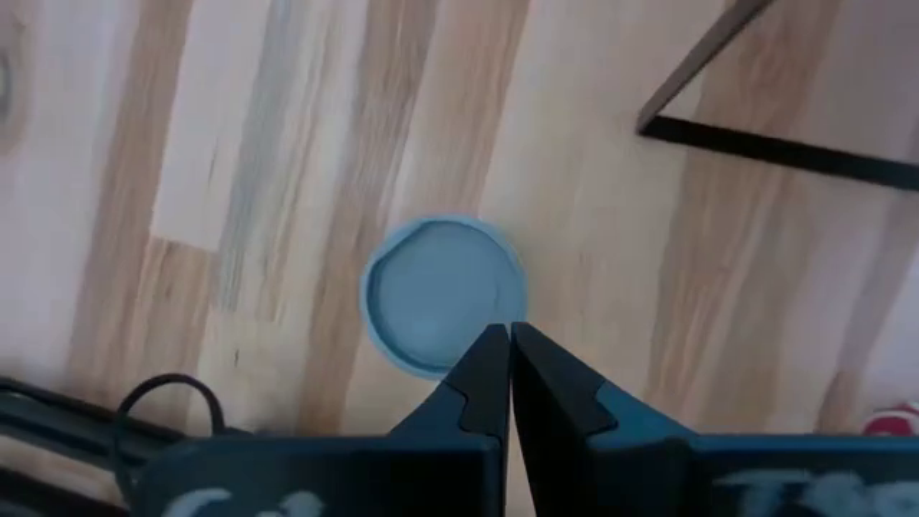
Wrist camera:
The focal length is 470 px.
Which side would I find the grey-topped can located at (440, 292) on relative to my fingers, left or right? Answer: Left.
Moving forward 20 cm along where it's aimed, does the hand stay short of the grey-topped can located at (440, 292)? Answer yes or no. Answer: No.
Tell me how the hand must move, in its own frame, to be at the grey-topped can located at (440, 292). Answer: Left by 2.1 cm, then down by 2.4 cm, then forward by 8.5 cm.
